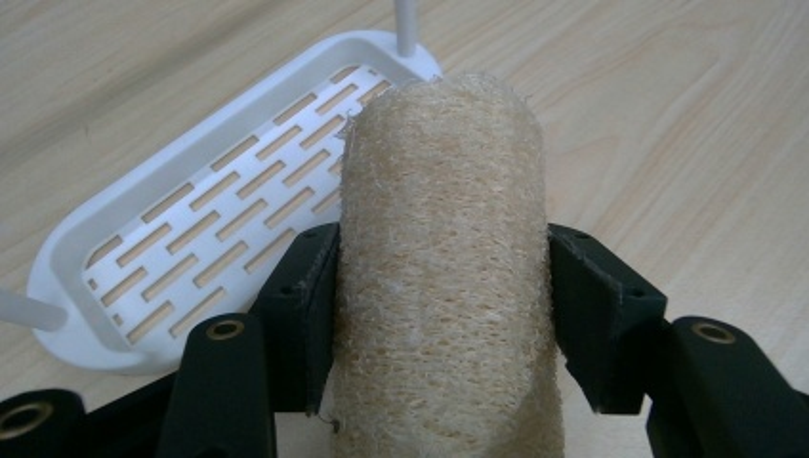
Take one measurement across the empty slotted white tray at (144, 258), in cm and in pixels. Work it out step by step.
True span ≈ 16.8 cm
Edge pixels: (48, 349), (422, 46)
Span in pixels = sqrt((422 - 48)^2 + (349 - 46)^2) = 481 px
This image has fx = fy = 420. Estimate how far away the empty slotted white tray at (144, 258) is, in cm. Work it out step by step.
Distance = focal length * true span / span in pixels = 420 * 16.8 / 481 = 14.7 cm
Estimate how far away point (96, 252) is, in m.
0.152
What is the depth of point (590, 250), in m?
0.079
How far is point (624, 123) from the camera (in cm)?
17.4
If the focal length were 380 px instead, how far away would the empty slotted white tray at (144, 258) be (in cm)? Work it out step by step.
Distance = focal length * true span / span in pixels = 380 * 16.8 / 481 = 13.3 cm
